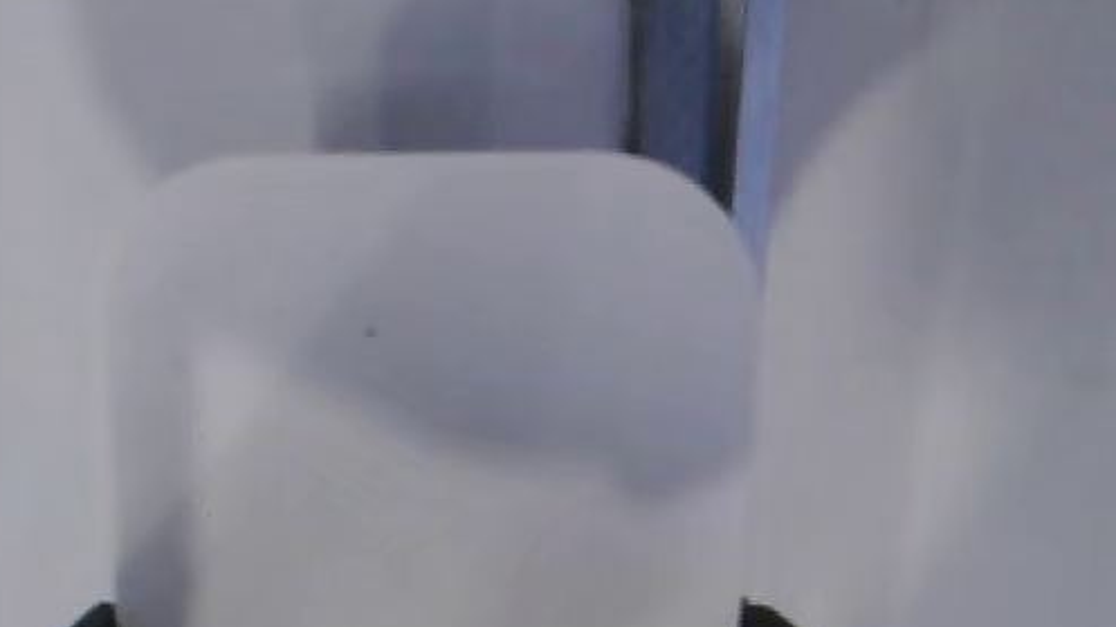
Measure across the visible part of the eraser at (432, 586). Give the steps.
True span: about 5.9 cm
Edge pixels: (120, 586), (737, 586)
Span in the image = 737 - 120 = 617 px
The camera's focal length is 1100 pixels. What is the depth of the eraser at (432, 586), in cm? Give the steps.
Distance = focal length * true span / span in the image = 1100 * 5.9 / 617 = 10.5 cm
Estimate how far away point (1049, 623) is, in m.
0.185
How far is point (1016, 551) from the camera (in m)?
0.179
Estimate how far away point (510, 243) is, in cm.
9.7
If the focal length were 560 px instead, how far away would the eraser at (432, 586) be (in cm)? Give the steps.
Distance = focal length * true span / span in the image = 560 * 5.9 / 617 = 5.4 cm
